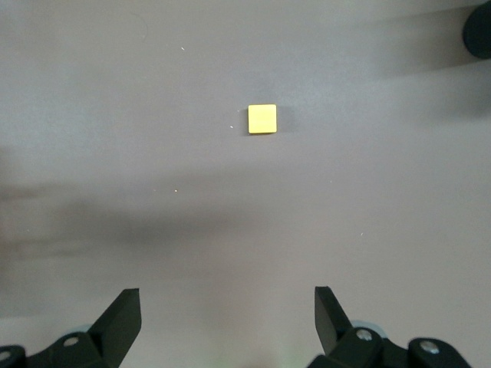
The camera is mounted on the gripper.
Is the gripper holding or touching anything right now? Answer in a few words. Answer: No, nothing.
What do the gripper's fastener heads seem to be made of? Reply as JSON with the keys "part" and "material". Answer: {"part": "fastener heads", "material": "metal"}
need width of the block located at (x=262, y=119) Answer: 2 inches
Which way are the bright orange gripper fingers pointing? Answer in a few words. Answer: The fingers are black, pointing upward.
